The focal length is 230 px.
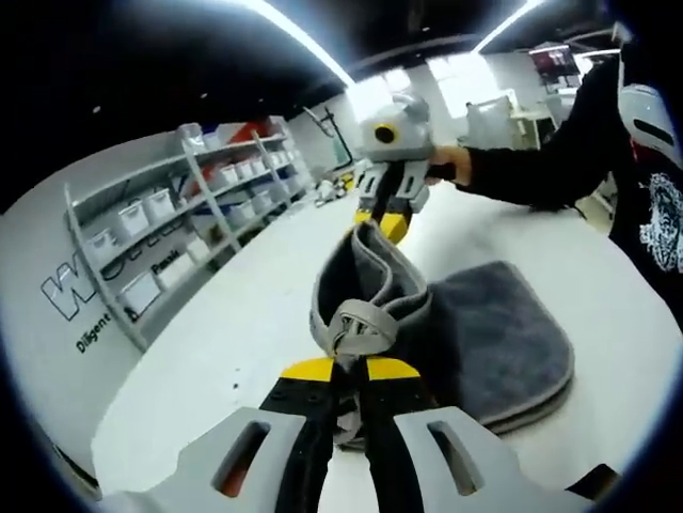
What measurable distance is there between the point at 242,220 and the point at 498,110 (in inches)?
117.66

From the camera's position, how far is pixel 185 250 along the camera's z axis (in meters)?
2.054

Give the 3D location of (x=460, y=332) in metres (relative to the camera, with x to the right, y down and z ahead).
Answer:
(0.105, 0.070, 0.180)

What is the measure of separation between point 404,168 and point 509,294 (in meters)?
0.201

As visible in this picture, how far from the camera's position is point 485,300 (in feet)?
0.640

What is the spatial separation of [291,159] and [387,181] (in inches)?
171.69

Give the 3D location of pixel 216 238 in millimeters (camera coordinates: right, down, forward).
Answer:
(-1784, -235, 2767)

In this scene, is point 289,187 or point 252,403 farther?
point 289,187

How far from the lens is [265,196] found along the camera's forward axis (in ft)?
10.914

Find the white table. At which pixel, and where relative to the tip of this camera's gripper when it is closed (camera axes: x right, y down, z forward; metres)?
(244, 321), offset (-0.209, 0.087, 0.308)

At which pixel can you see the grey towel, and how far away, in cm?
(503, 342), 14.9 cm

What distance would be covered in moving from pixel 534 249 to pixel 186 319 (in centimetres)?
90.8

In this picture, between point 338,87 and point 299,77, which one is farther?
point 338,87

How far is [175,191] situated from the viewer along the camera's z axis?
223.6cm

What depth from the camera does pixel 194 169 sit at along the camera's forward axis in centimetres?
193.8

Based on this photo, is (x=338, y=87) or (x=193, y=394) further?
(x=338, y=87)

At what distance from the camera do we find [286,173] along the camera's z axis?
177.59 inches

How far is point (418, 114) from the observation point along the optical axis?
0.746ft

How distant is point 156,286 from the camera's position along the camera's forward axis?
1.585 m
